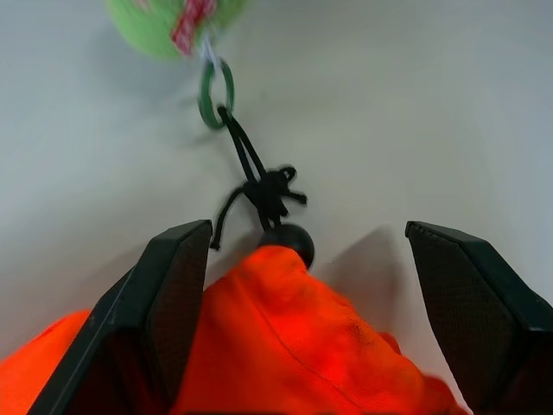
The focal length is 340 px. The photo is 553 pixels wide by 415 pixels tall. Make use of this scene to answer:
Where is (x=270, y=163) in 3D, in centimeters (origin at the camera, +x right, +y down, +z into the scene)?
(-0.2, -1.6, 11.8)

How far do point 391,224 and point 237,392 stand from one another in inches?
2.77

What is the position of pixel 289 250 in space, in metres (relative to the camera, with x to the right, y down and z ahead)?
(0.004, 0.011, 0.091)

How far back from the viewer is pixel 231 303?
8.4 cm

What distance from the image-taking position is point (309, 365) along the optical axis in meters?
0.08

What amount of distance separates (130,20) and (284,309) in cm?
9.2

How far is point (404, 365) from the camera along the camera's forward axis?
0.08 metres

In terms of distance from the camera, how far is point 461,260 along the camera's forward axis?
2.97 inches

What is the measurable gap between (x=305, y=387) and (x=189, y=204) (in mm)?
65

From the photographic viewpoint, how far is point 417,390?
0.08m

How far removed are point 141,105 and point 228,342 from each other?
0.09 metres

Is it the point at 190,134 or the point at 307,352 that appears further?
the point at 190,134

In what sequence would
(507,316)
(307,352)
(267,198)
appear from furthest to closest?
(267,198)
(307,352)
(507,316)

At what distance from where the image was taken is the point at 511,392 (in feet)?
0.21

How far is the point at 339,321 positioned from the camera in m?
0.09

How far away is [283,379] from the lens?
0.254 ft

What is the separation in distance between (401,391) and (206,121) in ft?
0.32

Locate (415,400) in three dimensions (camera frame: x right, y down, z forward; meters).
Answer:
(0.031, 0.043, 0.075)

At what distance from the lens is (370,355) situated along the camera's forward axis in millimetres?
85

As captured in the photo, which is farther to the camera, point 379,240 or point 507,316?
point 379,240

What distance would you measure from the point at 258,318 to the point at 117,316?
0.03 m

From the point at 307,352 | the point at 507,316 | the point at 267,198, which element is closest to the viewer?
the point at 507,316

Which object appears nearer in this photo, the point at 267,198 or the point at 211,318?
the point at 211,318
